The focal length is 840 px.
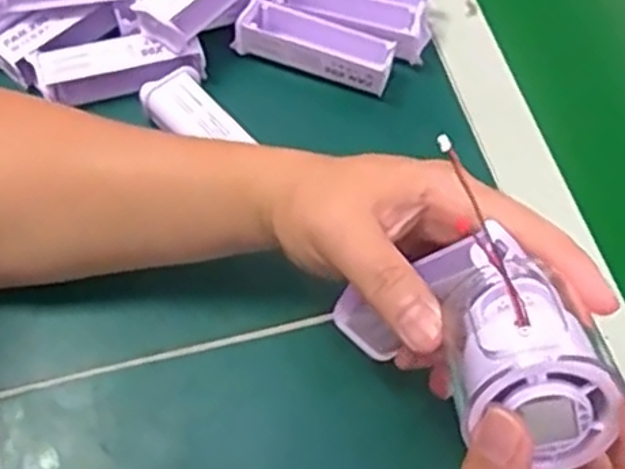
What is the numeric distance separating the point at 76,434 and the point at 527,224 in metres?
0.247

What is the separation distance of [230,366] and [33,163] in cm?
14.5

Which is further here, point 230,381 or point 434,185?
point 230,381

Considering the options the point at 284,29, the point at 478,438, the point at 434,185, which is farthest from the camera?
the point at 284,29

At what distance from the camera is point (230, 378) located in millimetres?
447

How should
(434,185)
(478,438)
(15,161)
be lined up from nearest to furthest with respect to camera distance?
(478,438) < (434,185) < (15,161)

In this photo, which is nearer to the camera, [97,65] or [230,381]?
[230,381]

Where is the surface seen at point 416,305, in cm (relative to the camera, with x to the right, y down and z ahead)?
(4.2, 2.8, 33.6)

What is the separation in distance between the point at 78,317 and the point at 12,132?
0.343ft

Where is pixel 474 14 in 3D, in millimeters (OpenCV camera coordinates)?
(112, -152, 569)

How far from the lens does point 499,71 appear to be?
55.0 cm

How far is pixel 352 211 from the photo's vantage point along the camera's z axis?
352 mm

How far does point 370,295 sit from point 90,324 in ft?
0.602

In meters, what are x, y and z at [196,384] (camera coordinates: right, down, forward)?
(-0.061, 0.078, 0.445)

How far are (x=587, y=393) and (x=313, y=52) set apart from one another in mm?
299

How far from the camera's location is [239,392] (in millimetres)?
444

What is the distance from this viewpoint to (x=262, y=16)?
1.743ft

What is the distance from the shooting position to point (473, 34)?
566mm

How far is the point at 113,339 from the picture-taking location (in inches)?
17.83

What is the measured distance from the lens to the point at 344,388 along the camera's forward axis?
1.455ft

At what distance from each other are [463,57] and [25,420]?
34.8cm

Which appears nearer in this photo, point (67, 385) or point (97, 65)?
point (67, 385)

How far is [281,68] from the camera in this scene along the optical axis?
1.787ft
